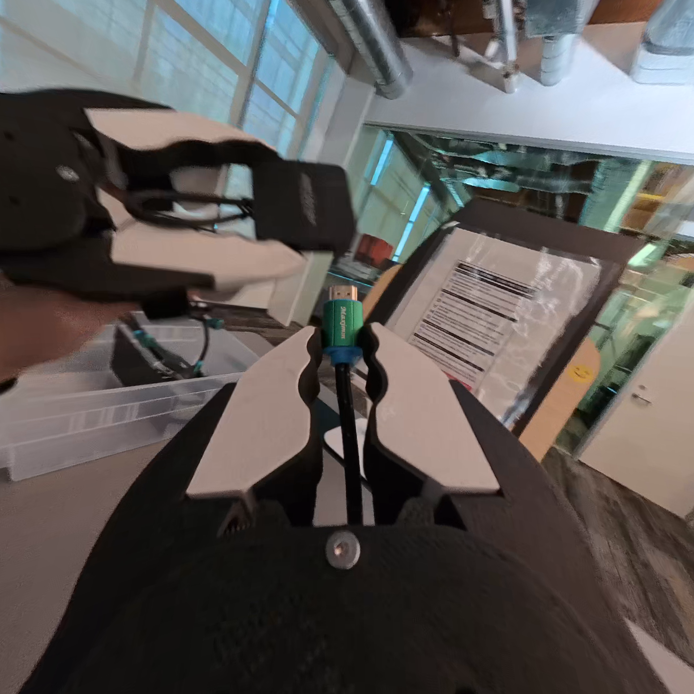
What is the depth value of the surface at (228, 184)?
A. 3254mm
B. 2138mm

A. 3254mm

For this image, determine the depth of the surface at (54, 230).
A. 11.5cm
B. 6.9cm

A. 11.5cm

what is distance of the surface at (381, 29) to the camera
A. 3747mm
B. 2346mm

B. 2346mm

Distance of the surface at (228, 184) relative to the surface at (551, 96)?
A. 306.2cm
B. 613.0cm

A. 306.2cm

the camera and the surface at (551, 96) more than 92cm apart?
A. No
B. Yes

B. Yes

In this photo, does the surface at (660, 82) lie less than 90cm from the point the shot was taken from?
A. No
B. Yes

A. No

